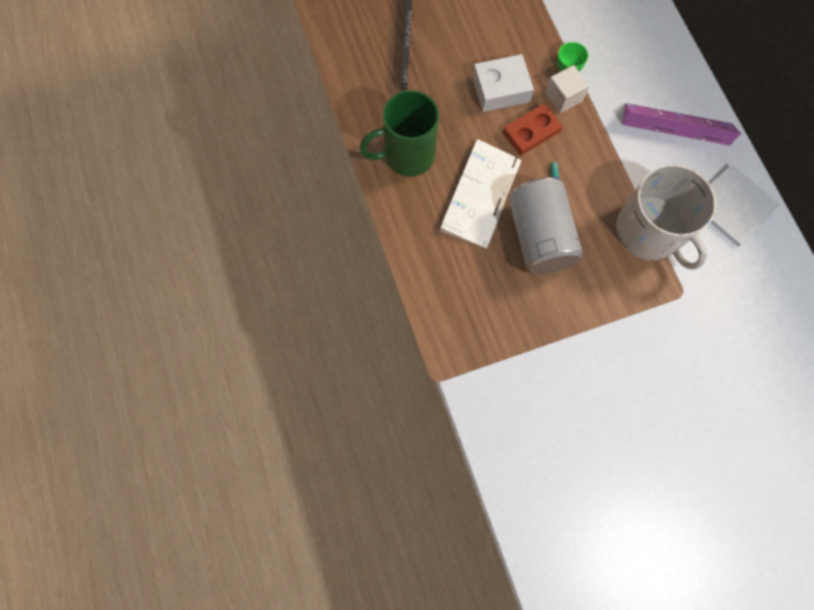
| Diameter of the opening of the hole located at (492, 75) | 2.4 centimeters |
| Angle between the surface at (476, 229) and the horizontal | 11 deg |
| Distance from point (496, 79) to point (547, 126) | 10.1 centimeters |
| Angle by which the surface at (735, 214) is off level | 0 deg |
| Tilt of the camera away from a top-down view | 16 deg |
